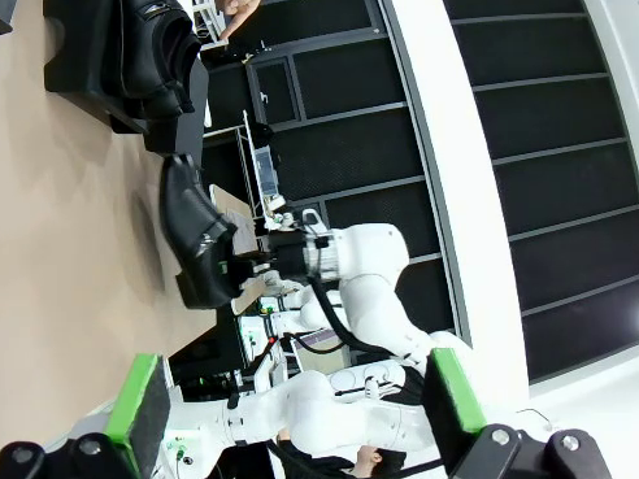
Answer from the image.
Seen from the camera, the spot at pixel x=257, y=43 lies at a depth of 537.4 centimetres.
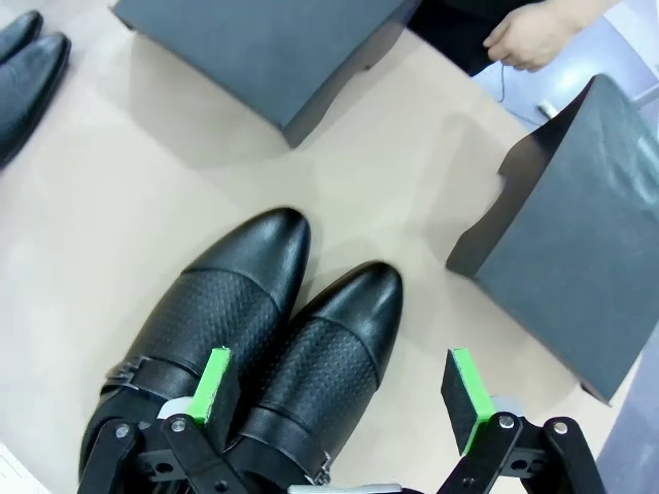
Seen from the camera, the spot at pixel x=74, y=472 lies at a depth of 23.0 centimetres.
